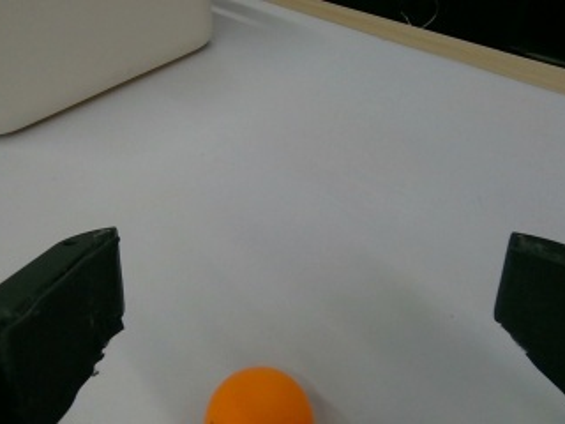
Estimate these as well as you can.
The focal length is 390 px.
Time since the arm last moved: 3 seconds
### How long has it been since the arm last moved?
It has been 3 seconds since the arm last moved.

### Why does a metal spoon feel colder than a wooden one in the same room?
Metal conducts heat away from your hand faster than wood does, so it feels colder.

### Estimate depth: the point at (67, 204). In centimetres, please. No need to be exact.
roughly 24 centimetres

### Say which is more distant from the camera: the orange ball @ (256, 400) or the point at (447, 175).
the point at (447, 175)

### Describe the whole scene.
Two dark gripper fingers reach in from the left and right over a smooth white surface, with an orange ball at the bottom between them. A cream-coloured object with a rounded corner sits at the top left. A pale wooden strip runs along the edge at the top right, with a dark area beyond it.

### How far away does the spot @ (46, 53) sit from the point where this was shot, in centimetres? No need to be exact.
roughly 28 centimetres

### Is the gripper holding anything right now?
No, the gripper's fingers are wide open and nothing is held between them.

### Depth ordering question: the point at (9, 329) in front of the point at (22, 212) relative to the camera? Write 1 for yes and 0 for no.
1

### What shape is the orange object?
The orange object looks round, like a ball.

